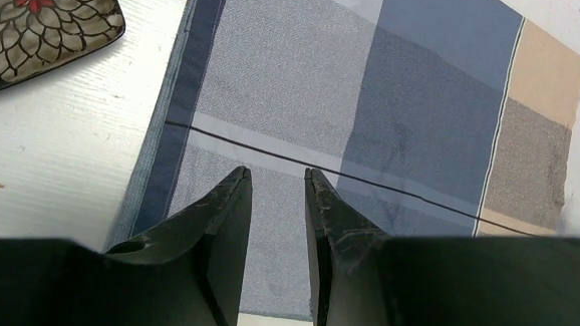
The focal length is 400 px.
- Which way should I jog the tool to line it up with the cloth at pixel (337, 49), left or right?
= right
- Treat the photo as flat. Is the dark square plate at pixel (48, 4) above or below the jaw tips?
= Above
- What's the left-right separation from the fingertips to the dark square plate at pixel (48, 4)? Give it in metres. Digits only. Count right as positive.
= -0.171
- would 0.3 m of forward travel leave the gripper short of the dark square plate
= No
